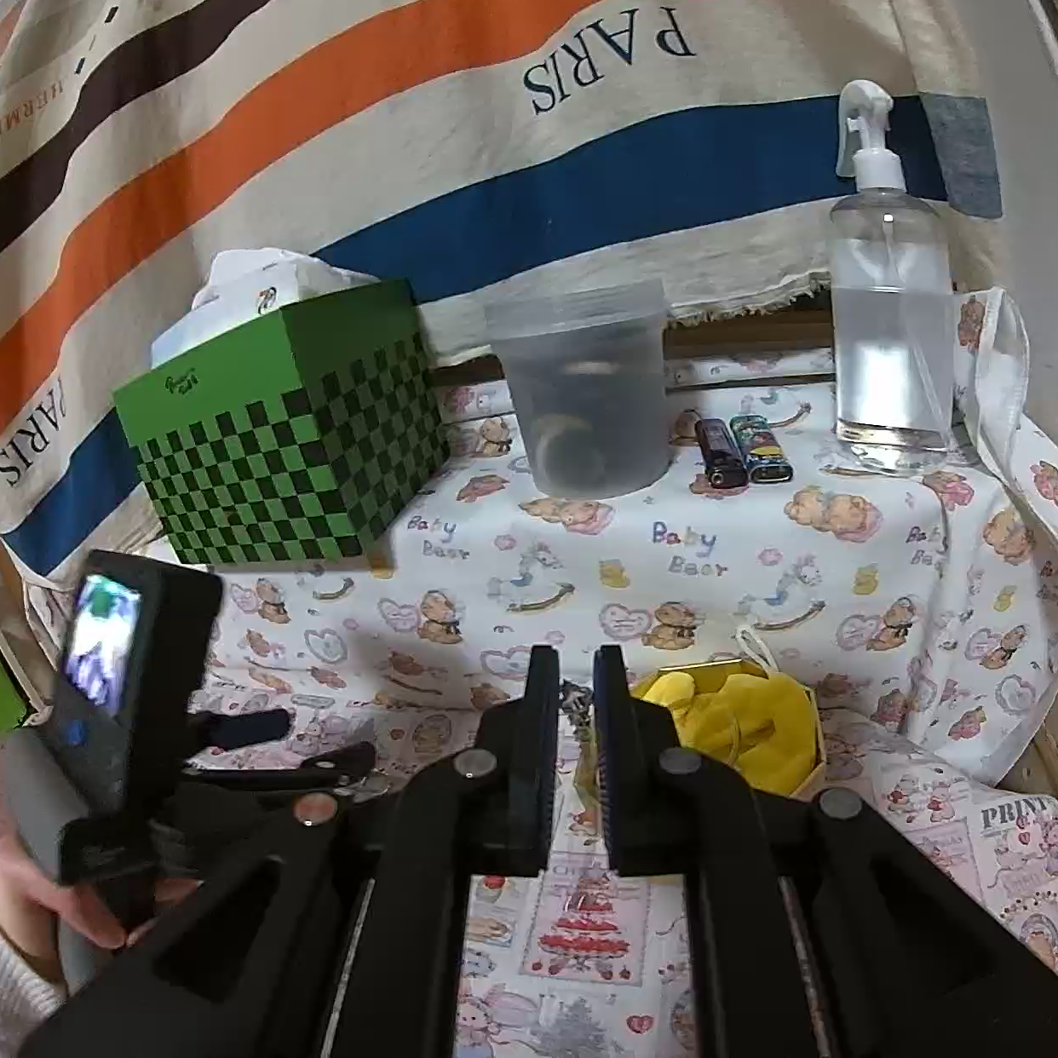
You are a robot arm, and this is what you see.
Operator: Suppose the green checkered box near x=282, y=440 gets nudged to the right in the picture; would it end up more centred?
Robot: Yes
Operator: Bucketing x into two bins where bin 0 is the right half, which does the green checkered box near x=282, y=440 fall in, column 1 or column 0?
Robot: Column 1
